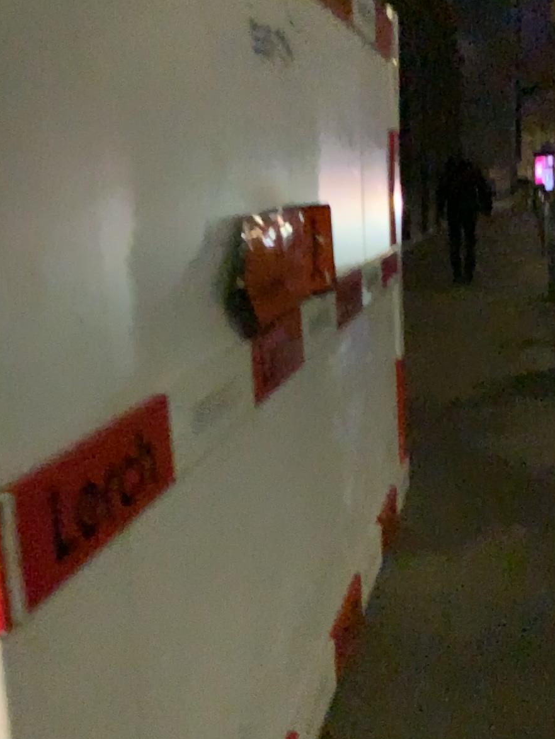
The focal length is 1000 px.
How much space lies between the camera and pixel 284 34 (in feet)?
8.13

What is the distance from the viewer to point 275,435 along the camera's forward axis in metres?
2.48

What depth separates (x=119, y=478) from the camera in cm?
142

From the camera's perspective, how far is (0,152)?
107 centimetres

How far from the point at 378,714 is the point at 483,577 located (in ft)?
3.53

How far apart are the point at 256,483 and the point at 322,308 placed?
3.63ft

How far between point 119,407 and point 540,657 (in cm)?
204

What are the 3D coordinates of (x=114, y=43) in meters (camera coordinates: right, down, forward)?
(-0.24, -0.47, 1.45)

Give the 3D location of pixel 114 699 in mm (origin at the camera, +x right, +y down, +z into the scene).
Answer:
(-238, 483, 1449)

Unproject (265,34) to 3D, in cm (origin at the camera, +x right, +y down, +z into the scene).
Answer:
(-3, -78, 234)

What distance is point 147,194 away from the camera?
64.2 inches

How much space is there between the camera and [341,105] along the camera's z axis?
3.22 m

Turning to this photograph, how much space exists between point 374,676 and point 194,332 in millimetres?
1588

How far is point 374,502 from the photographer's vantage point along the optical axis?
4.52 metres

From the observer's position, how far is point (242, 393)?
82.8 inches

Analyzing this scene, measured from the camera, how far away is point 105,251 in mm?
1389
